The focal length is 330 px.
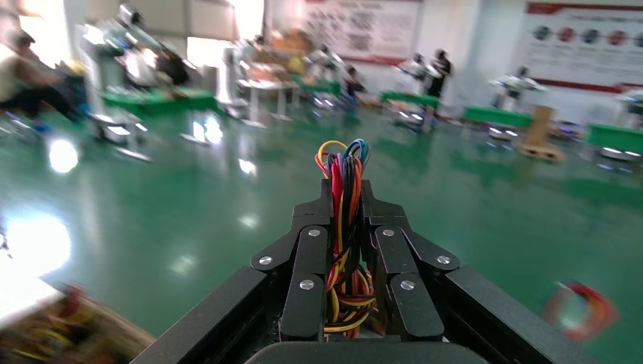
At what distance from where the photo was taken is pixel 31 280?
0.871 metres

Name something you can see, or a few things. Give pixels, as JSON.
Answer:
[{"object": "wires", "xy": [345, 174]}]

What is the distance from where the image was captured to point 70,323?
0.431 meters

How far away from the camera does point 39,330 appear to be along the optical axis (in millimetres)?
416

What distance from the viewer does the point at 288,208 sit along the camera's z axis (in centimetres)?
275.4

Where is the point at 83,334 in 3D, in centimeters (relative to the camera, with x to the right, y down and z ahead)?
(-31.6, 19.7, 43.1)

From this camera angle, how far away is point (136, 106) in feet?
10.343

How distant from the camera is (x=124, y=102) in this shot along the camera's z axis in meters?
3.161

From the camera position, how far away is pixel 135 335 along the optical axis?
44.3 centimetres

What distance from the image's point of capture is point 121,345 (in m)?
0.445

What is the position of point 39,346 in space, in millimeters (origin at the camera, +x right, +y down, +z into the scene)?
(-346, 197, 400)
